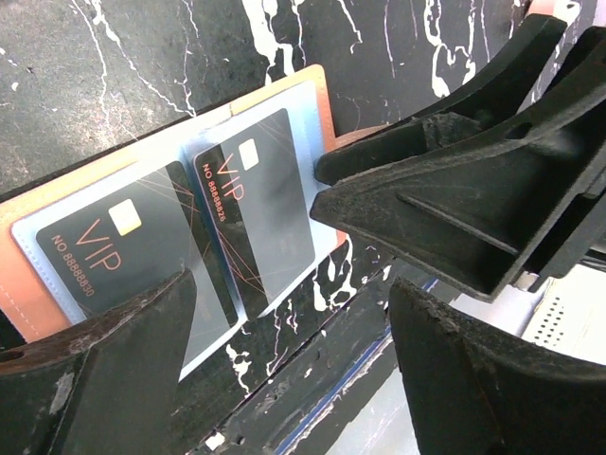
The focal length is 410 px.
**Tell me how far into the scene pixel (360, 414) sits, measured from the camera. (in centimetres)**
around 35.2 cm

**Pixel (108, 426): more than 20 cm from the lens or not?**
no

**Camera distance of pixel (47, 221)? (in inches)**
around 4.9 in

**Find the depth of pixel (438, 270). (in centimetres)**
around 16.7 cm

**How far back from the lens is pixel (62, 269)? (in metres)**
around 0.129 m

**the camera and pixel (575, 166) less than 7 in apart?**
yes

